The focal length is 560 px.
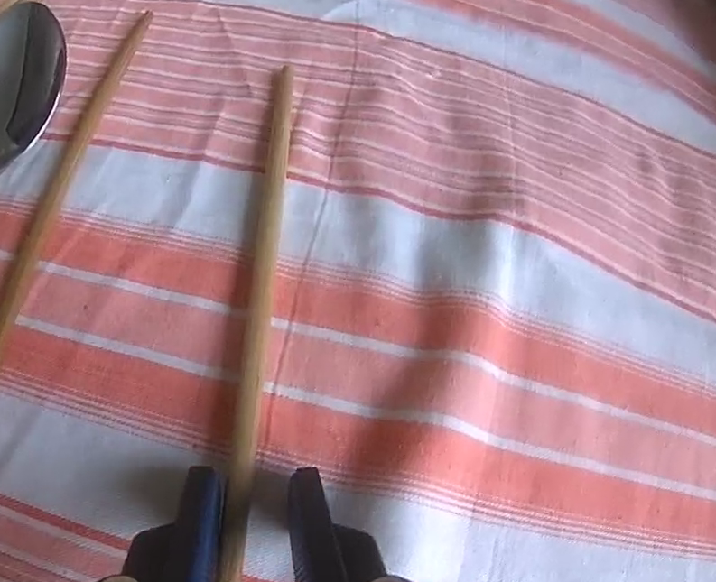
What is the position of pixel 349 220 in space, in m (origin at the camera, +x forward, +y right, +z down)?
(0.156, -0.002, -0.020)

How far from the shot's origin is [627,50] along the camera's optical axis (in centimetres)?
23.2

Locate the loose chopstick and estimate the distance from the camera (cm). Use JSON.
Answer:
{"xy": [252, 364], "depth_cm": 13.3}

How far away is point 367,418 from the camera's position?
132 millimetres

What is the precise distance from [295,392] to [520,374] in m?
0.060

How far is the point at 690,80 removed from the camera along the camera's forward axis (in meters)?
0.237

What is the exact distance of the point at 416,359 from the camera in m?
0.139

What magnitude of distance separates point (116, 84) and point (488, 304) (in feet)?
0.454

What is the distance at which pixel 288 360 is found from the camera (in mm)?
135

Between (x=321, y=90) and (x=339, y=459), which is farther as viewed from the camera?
(x=321, y=90)

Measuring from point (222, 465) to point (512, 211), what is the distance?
0.111 m

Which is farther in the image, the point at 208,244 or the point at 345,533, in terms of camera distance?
the point at 208,244

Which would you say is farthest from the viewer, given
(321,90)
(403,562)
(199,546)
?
(321,90)

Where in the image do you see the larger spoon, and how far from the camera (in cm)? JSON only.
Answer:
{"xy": [12, 82], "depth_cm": 14.5}

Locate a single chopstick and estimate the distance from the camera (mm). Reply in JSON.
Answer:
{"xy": [26, 273], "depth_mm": 132}

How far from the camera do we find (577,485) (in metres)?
0.133

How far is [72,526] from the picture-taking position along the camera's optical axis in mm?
107

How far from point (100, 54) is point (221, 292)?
0.109m

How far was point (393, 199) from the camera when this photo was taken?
16.2 cm

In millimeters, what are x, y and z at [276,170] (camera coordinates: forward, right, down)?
(160, -23, -36)
